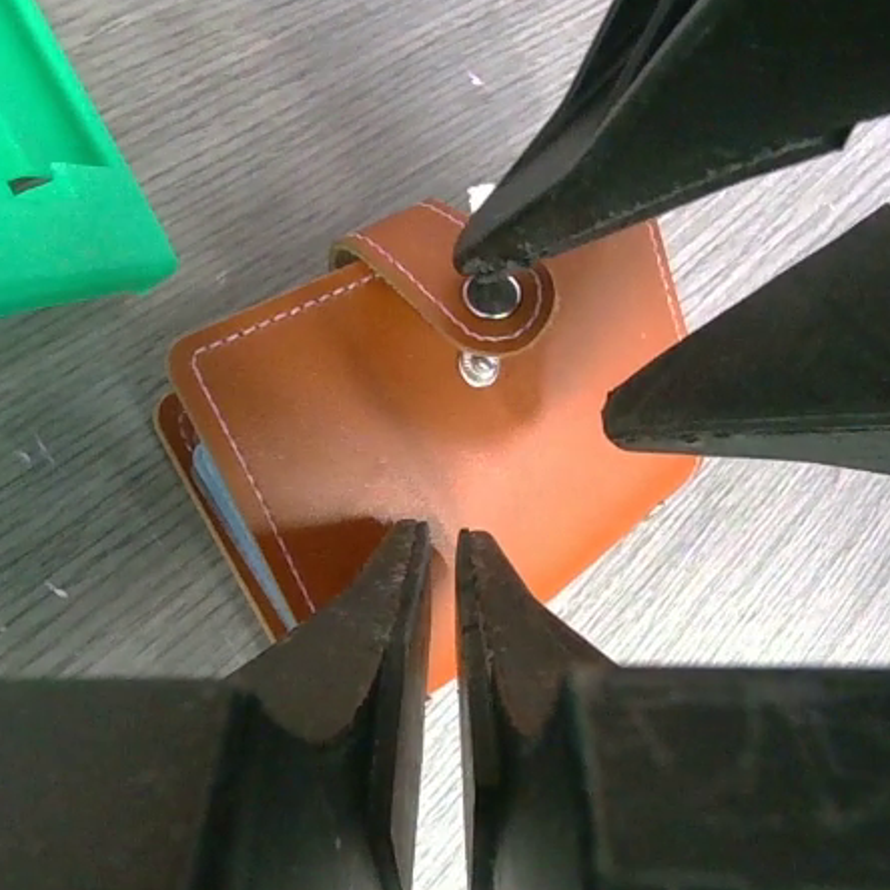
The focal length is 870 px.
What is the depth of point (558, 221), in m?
0.115
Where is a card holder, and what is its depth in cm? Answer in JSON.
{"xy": [331, 429], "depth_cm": 14.4}
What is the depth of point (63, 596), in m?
0.140
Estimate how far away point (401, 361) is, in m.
0.151
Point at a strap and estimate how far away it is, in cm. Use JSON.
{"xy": [401, 245], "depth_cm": 15.0}
